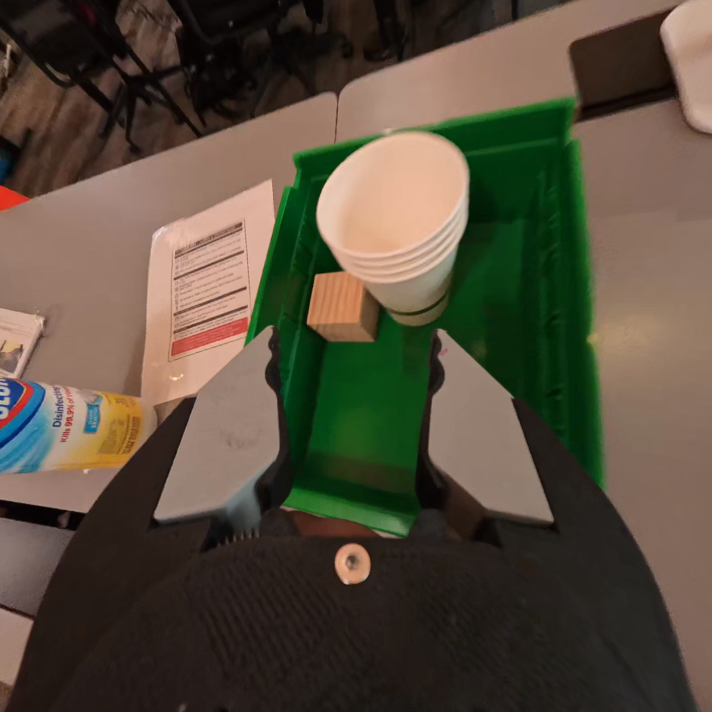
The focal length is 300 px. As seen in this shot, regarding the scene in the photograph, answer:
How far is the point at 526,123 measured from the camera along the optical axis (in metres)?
0.207

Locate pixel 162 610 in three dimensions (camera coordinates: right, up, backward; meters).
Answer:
(-0.029, -0.038, -0.045)

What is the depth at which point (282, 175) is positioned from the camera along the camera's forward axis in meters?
0.415

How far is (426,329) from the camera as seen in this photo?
0.284m

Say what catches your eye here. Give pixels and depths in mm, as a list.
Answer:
- stacked white cups [396, 223]: 184 mm
- green bin [539, 269]: 221 mm

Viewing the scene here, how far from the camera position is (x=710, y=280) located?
227 mm

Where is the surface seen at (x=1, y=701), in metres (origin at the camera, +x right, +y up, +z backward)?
(-0.517, -0.504, -0.436)

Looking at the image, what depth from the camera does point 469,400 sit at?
90 millimetres

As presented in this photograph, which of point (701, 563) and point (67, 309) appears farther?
point (67, 309)

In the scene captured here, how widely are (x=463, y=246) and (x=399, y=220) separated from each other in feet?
0.459

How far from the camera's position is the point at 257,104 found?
1.714 meters

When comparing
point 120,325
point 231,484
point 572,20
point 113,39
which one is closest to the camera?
point 231,484

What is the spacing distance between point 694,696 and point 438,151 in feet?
1.145

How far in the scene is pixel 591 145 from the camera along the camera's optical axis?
11.26 inches

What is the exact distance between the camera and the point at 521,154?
0.742 feet

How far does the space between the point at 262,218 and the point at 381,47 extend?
177.2 centimetres

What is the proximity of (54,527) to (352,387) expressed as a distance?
1.395ft

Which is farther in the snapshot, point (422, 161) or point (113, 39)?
point (113, 39)
